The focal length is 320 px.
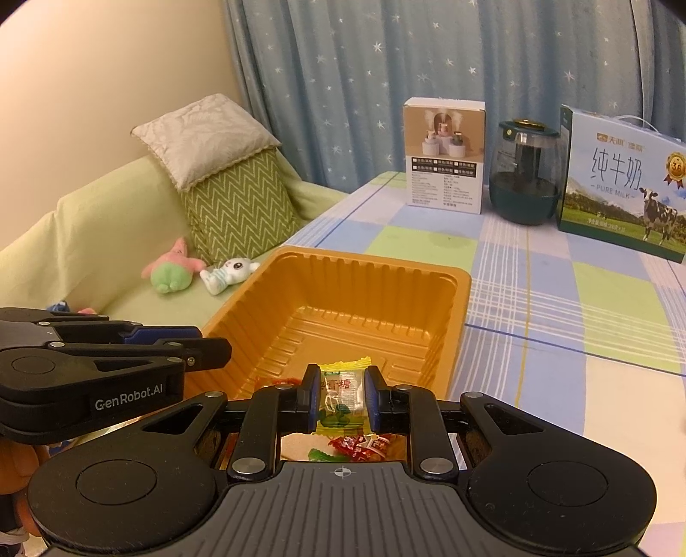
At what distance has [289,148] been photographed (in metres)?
1.312

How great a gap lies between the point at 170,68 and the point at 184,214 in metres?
0.702

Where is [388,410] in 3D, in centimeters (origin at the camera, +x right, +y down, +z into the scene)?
(1.5, 3.6, 9.7)

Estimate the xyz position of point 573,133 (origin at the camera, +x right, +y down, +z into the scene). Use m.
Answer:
(0.343, -0.242, 0.338)

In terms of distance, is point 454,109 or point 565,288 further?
point 454,109

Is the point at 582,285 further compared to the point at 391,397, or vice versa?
the point at 582,285

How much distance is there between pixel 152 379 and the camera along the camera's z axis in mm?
101

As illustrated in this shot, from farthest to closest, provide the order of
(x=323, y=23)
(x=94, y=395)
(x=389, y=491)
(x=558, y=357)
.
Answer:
(x=323, y=23) → (x=558, y=357) → (x=94, y=395) → (x=389, y=491)

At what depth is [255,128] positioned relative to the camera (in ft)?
3.472

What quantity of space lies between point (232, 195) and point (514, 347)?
1027mm

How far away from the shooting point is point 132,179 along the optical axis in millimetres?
932

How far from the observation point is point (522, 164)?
416 millimetres

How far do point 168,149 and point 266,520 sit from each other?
1.197 m

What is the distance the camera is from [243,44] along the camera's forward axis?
1039mm

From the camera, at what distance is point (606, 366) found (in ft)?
0.792

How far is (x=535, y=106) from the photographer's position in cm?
56.7

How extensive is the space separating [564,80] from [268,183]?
102.3cm

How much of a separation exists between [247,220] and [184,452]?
3.672 ft

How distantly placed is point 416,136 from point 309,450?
1.560 ft

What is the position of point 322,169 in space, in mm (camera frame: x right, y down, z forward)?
(-90, -567, 1355)

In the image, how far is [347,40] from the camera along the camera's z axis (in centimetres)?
83.4

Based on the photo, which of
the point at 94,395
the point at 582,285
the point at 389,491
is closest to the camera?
the point at 389,491

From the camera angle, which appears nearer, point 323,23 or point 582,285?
point 582,285
